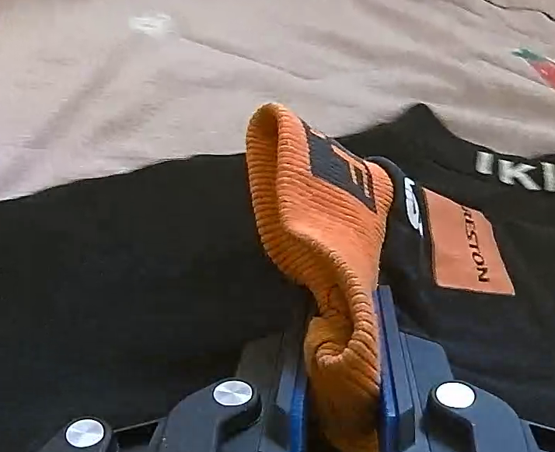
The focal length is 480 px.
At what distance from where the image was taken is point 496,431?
6.8cm

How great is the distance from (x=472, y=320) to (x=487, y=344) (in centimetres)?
1.1

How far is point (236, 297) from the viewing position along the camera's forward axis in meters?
0.182

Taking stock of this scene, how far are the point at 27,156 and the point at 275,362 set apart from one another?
0.204 metres

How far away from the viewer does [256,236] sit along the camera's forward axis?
0.200m

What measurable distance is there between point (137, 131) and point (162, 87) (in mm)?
41

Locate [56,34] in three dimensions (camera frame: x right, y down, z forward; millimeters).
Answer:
(-171, -138, 312)

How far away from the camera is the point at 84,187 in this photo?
21.4 centimetres

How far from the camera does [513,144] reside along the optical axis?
0.260 meters

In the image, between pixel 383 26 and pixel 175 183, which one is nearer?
pixel 175 183

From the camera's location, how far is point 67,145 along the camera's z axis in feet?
0.796

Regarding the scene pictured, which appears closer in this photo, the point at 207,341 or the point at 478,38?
the point at 207,341

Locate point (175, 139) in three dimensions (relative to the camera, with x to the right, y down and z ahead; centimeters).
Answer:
(-5.6, -4.6, 25.3)

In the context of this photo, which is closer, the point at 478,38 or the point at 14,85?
the point at 14,85

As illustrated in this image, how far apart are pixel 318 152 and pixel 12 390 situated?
0.135 metres

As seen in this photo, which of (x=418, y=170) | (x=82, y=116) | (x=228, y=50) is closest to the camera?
(x=418, y=170)

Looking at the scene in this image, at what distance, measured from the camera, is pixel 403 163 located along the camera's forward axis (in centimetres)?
23.3

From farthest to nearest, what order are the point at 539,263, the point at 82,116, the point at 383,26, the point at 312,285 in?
1. the point at 383,26
2. the point at 82,116
3. the point at 539,263
4. the point at 312,285

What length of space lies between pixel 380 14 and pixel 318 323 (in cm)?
32.3

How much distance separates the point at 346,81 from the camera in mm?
291

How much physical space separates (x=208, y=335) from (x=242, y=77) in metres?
0.178

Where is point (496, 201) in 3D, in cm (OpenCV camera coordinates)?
(11.0, -1.1, 22.4)

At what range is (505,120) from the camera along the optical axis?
0.910ft
